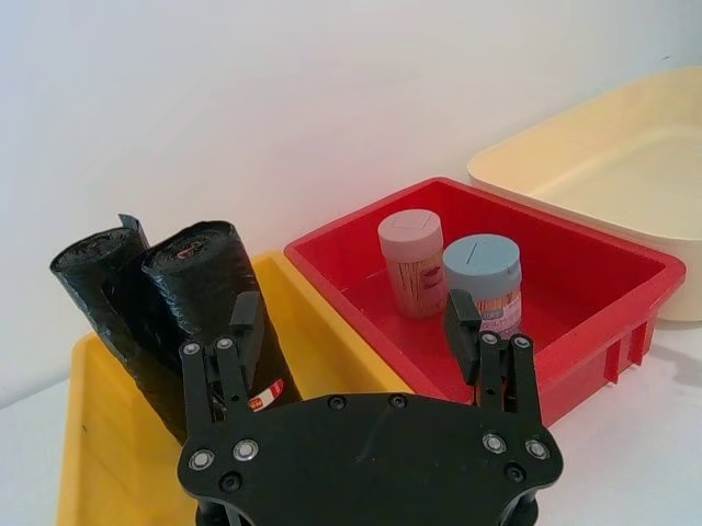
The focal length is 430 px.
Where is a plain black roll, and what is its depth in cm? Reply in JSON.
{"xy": [94, 275], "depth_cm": 22.5}
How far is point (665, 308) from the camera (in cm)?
29.7
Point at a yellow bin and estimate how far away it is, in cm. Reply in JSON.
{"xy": [87, 460], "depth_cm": 24.4}
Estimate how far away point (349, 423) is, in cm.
10.5
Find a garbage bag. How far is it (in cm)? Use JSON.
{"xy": [204, 279], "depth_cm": 19.5}
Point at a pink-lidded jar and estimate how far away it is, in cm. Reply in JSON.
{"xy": [411, 264], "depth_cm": 33.9}
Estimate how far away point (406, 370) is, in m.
0.236
